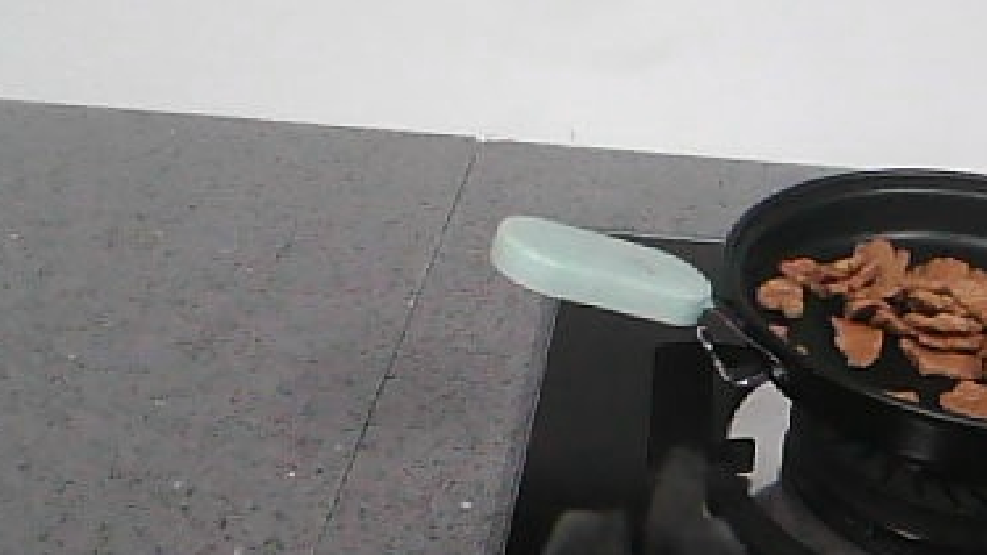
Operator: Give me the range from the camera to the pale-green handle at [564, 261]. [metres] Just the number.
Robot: 0.343
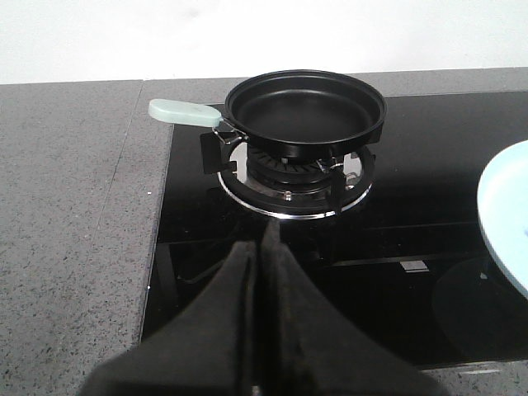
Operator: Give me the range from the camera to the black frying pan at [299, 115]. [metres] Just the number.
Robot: 0.463
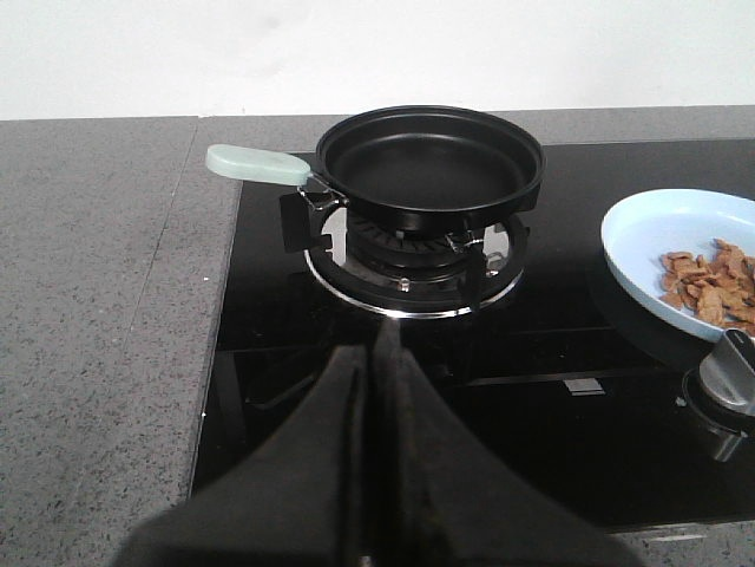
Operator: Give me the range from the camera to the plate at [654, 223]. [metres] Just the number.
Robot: 0.488
